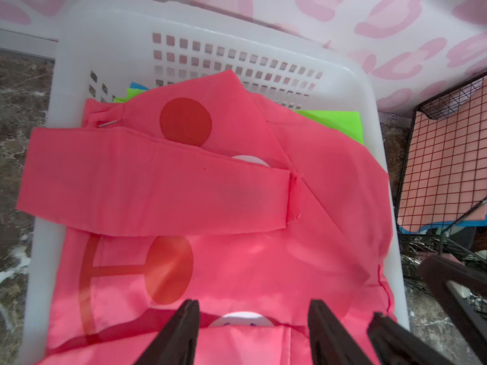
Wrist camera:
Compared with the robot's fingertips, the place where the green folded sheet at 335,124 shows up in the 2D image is higher.
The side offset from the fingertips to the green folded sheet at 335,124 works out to 78 mm right.
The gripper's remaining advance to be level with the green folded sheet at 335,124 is 148 mm.
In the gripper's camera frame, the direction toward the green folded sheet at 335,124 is up.
